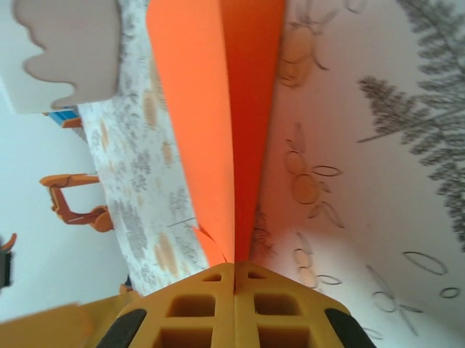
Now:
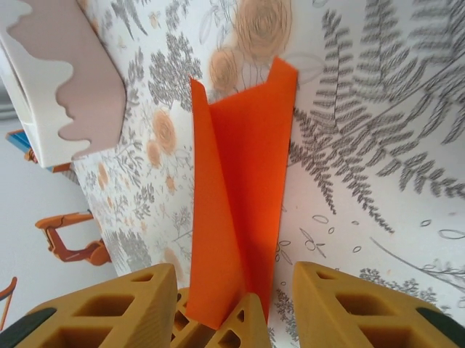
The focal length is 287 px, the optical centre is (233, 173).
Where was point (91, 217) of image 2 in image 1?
[97, 181]
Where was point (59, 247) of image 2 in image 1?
[63, 208]
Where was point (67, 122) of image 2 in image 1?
[35, 53]
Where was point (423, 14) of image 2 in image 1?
out of view
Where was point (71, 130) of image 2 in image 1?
[43, 65]
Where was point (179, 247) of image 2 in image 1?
[174, 236]
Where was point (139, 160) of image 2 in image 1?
[136, 118]
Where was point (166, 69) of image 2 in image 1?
out of view
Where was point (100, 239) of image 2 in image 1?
[105, 205]
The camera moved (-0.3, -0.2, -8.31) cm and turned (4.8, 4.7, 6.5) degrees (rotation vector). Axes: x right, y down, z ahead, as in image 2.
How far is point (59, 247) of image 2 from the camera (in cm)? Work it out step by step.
Same point in image 1: (63, 208)
Lens distortion: small
Without the rotation = (63, 208) rotated by (-4.8, -4.7, -6.5) degrees = (33, 257)
Parallax in x = 33 - 59 = -26 px
Pixels from centre = 33 - 233 = -200 px
Depth = (focal length * move right - pixels from centre * move ahead) / parallax = (287 * (-0.3) - (-200) * (-8.31)) / (-26) = (-86.1 - 1662) / (-26) = -1748.1 / (-26) = 67.2 cm
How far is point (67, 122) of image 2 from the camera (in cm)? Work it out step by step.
Same point in image 1: (35, 53)
Lens distortion: small
Without the rotation = (35, 53) rotated by (-4.8, -4.7, -6.5) degrees = (-7, 99)
Parallax in x = -7 - 67 = -74 px
Pixels from centre = -7 - 233 = -240 px
Depth = (focal length * move right - pixels from centre * move ahead) / parallax = (287 * (-0.3) - (-240) * (-8.31)) / (-74) = (-86.1 - 1994.4) / (-74) = -2080.5 / (-74) = 28.1 cm
